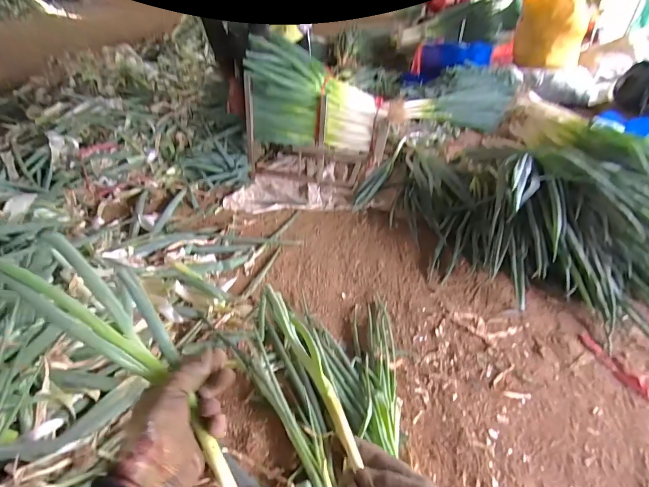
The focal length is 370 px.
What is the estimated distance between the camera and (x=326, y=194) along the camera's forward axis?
171.1 centimetres

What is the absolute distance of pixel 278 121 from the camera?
5.548ft

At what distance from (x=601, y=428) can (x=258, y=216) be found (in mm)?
1277

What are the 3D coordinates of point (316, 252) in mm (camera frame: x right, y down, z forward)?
(-33, 33, 1375)

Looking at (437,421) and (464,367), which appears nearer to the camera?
(437,421)

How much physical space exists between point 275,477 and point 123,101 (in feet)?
6.310

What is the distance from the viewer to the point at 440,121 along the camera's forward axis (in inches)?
100.94

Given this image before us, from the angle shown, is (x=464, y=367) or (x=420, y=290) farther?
(x=420, y=290)

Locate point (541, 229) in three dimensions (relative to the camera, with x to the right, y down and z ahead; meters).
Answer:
(0.708, -0.047, 1.227)

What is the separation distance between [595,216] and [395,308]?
2.296 feet

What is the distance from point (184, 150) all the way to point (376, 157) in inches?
37.06

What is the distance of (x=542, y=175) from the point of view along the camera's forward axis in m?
1.390

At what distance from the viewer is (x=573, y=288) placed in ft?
3.806

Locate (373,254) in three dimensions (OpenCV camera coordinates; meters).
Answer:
(0.180, 0.042, 1.381)

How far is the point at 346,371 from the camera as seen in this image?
92.6cm

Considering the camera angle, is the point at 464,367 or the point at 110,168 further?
the point at 110,168

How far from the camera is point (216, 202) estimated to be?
1610mm

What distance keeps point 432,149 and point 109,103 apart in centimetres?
177.4

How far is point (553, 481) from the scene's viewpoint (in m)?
0.790

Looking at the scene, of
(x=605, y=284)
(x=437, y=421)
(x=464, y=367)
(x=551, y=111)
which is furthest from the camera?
(x=551, y=111)

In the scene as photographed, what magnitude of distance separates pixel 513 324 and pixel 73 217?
1.580m

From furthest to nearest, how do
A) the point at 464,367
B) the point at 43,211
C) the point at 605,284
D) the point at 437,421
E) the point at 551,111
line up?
1. the point at 551,111
2. the point at 43,211
3. the point at 605,284
4. the point at 464,367
5. the point at 437,421

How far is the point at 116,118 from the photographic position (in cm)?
180.0
